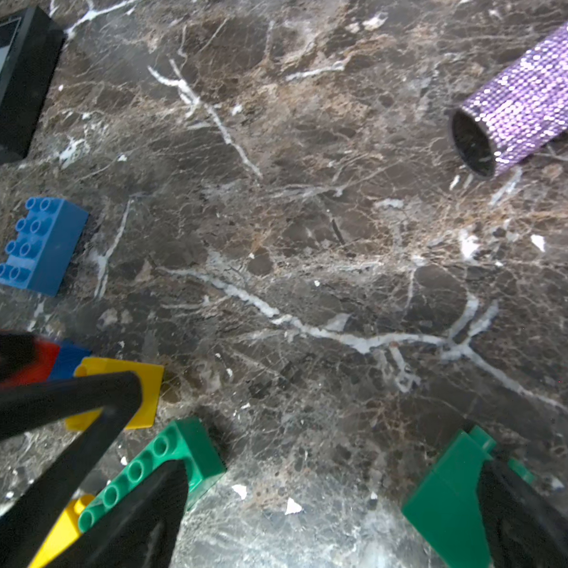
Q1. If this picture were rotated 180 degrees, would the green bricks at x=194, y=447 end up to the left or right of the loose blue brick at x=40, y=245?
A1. left

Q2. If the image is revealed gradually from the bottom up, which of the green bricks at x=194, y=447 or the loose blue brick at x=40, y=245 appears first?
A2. the green bricks

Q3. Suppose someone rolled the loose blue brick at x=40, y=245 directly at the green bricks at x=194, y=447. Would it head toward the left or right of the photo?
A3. right

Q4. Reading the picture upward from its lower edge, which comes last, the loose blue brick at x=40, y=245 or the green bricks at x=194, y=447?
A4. the loose blue brick

